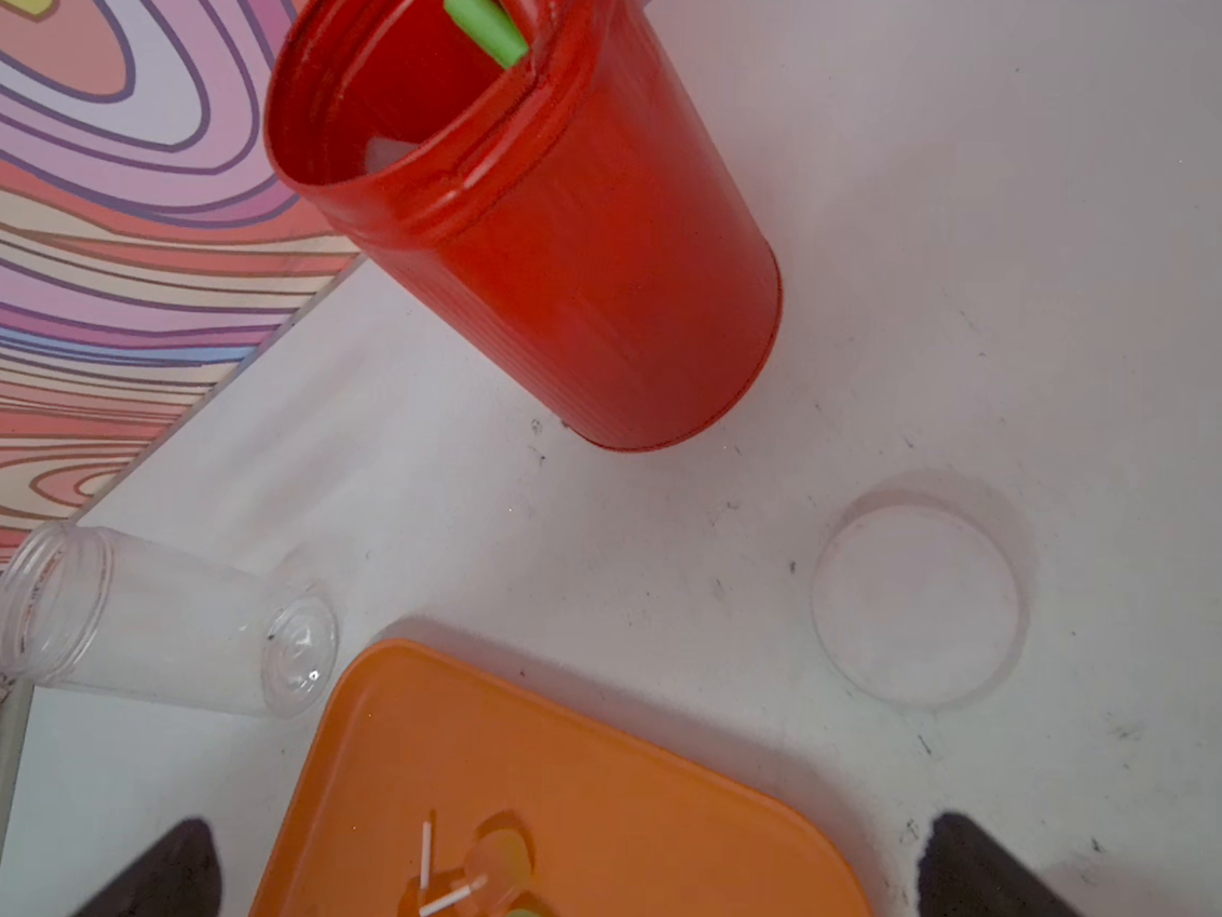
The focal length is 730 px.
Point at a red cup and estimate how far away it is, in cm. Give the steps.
Position in the image: (557, 217)
Endpoints: (374, 259), (678, 82)
Span in the image = sqrt((678 - 374)^2 + (259 - 82)^2) = 352 px
Real span ≈ 9.6 cm
Distance from the camera = focal length * real span / span in the image = 730 * 9.6 / 352 = 19.9 cm
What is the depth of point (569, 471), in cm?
30.6
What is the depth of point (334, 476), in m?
0.389
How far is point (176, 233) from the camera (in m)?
0.443
